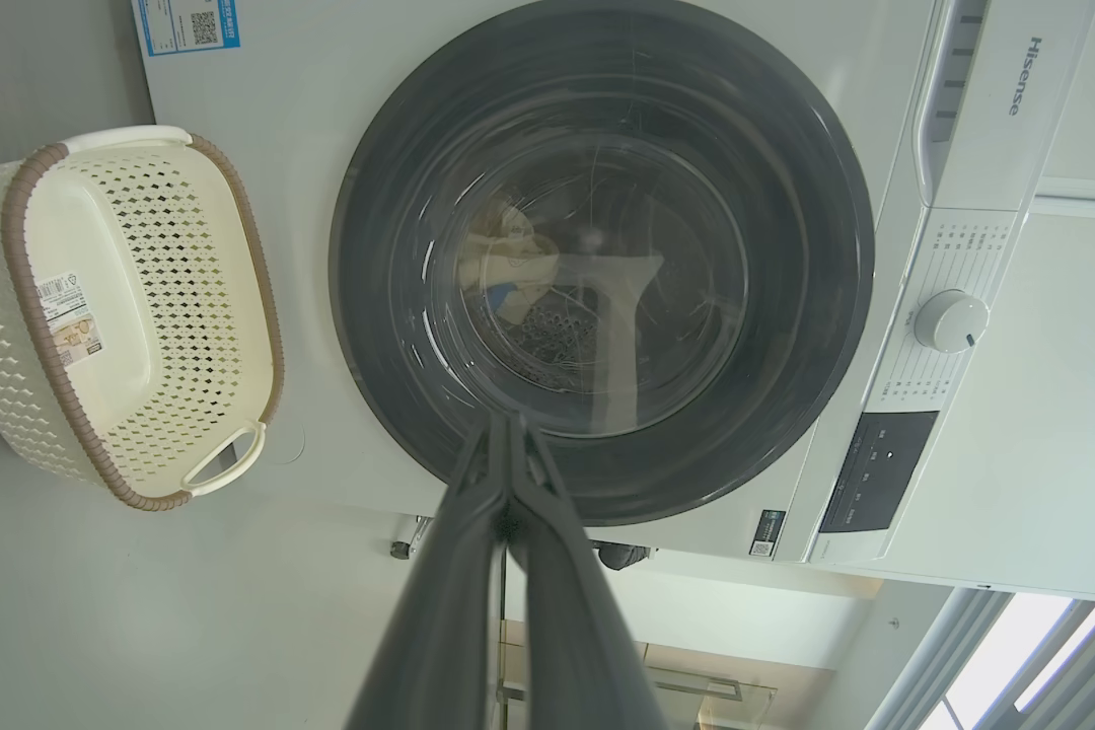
Prompt: Is the white dial at pixel 949,319's width under 2.6 centimeters?
Response: no

Prompt: What's the distance from my viewpoint to the clothes at pixel 503,254?
Response: about 55.1 centimeters

Prompt: Say the depth of the door at pixel 797,305.
Response: about 41.1 centimeters

